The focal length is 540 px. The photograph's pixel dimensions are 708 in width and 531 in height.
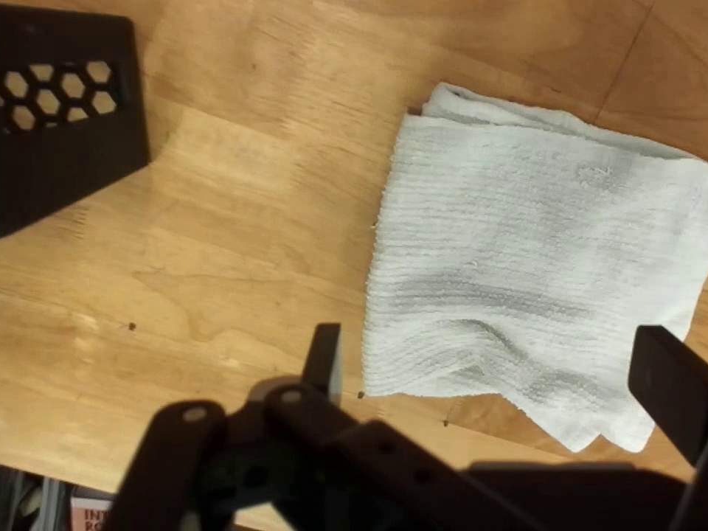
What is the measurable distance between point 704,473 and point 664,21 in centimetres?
28.0

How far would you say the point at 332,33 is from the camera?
0.292m

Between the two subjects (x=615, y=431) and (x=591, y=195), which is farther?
(x=615, y=431)

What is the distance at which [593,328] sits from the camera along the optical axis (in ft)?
1.121

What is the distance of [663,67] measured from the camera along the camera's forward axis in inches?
11.37

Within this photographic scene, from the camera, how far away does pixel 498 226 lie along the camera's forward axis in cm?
32.6

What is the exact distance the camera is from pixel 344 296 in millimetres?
354

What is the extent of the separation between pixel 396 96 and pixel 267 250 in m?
0.123

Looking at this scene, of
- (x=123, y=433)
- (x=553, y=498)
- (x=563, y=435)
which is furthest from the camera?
(x=123, y=433)

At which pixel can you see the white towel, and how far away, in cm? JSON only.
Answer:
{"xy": [539, 228], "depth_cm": 32.7}

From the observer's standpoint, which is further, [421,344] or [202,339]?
[202,339]

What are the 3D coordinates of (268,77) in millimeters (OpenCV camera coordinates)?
(-47, -104, 303)

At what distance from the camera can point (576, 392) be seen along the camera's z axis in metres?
0.357

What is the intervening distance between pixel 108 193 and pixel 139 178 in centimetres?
2.2

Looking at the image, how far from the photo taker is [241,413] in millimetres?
118

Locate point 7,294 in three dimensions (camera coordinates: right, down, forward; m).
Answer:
(-0.224, 0.019, 0.365)

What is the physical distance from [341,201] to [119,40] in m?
0.142

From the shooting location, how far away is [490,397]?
386mm
